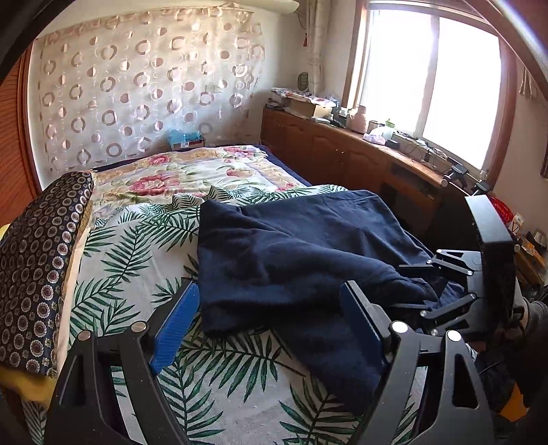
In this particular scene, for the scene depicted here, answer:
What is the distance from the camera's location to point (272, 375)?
0.16 meters

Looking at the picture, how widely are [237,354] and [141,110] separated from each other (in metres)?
1.95

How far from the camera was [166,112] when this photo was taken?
149.7 centimetres

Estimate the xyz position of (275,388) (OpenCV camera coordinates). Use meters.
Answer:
(0.007, 0.139, 0.151)

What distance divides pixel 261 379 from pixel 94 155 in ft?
6.79

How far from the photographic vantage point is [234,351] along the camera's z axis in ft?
0.58

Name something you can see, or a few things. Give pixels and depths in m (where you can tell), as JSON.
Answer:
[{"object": "dark patterned pillow", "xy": [37, 260]}, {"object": "floral quilt", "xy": [192, 171], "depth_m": 1.047}, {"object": "navy garment", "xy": [301, 246], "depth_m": 0.241}]

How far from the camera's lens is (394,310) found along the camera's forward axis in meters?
0.20

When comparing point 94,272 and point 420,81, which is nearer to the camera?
point 94,272

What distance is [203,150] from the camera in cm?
126.9

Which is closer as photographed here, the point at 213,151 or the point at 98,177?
the point at 98,177

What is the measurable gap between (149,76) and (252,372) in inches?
78.60

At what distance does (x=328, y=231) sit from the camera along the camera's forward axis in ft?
1.09

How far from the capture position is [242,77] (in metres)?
1.60

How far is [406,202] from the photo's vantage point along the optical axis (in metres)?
1.31

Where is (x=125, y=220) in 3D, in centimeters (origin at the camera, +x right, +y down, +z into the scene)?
(-43.8, -3.4, 54.6)

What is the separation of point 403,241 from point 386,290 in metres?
0.16

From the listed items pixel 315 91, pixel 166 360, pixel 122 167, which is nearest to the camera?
pixel 166 360
